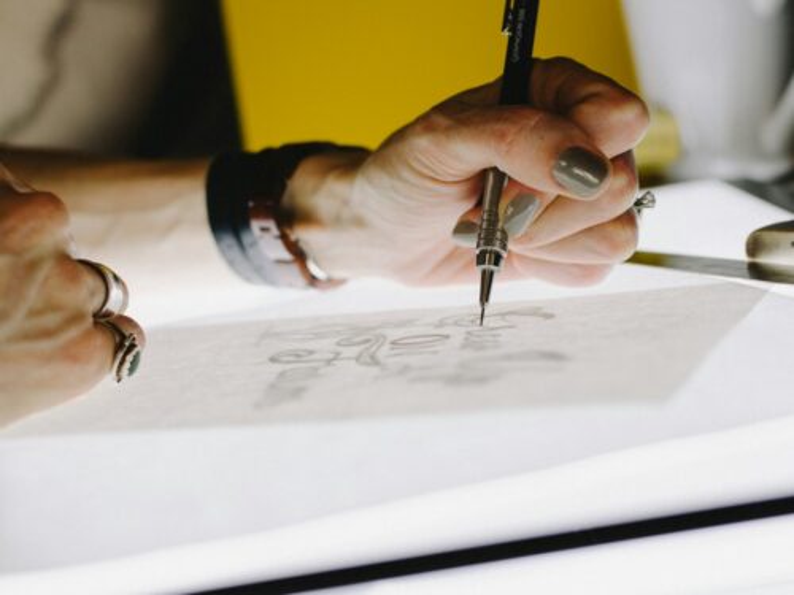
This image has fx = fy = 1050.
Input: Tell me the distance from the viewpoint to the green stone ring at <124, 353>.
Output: Around 34.7cm.
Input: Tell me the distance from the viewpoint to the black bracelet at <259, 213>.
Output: Around 44.0cm.
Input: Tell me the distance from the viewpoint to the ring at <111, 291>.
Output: Around 36.1cm.
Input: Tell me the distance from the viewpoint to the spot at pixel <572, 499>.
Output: Around 30.0cm.
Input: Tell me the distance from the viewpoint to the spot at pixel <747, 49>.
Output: Around 45.0cm.
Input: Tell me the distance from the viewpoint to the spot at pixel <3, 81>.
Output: Around 54.1cm.
